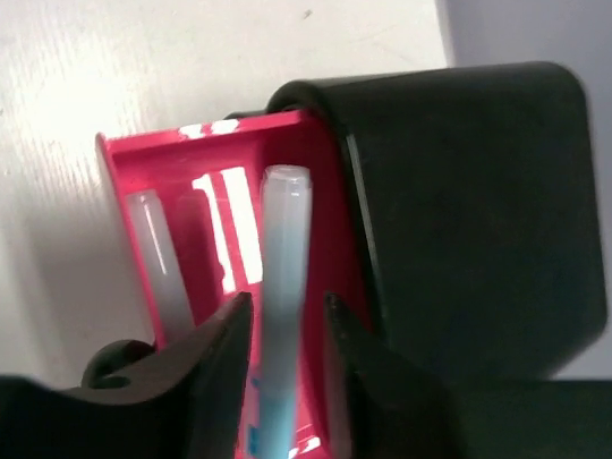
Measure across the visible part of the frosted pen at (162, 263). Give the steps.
Real size ~ 1.1 cm
Edge pixels: (147, 268), (177, 260)
Size in pixels = sqrt((177 - 147)**2 + (268 - 260)**2) = 31 px
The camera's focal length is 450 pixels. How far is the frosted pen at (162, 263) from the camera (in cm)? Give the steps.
Distance from the camera = focal length * real size / size in pixels = 450 * 1.1 / 31 = 16.0 cm
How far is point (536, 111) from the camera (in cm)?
22.8
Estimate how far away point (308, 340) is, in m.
0.21
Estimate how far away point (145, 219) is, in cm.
14.7
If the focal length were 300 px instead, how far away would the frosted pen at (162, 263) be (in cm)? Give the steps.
Distance from the camera = focal length * real size / size in pixels = 300 * 1.1 / 31 = 10.6 cm
